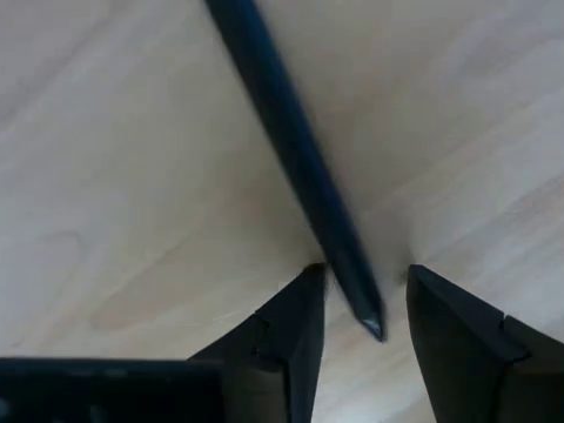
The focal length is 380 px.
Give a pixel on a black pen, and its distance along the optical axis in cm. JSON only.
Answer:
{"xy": [291, 140], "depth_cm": 8.9}

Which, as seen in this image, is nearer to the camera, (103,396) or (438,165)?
(103,396)

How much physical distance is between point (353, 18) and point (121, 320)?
98mm

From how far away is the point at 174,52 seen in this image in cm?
8.4

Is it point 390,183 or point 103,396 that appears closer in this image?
point 103,396

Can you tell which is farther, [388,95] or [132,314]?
[132,314]

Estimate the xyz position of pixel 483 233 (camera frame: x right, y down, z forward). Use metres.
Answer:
(0.057, 0.006, 0.102)

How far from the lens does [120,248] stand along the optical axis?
3.99 inches

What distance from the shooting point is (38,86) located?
0.283 feet

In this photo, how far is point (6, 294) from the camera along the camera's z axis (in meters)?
0.106

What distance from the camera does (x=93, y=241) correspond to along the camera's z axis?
3.96 inches

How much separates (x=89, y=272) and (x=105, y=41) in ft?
0.187

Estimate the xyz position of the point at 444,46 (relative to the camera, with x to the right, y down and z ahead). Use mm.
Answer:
(37, -38, 83)

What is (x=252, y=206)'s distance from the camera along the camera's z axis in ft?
0.320

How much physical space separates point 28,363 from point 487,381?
6.0cm

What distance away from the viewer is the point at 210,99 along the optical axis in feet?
0.287

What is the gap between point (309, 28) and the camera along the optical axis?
0.269ft

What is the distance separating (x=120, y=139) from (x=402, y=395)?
117 mm
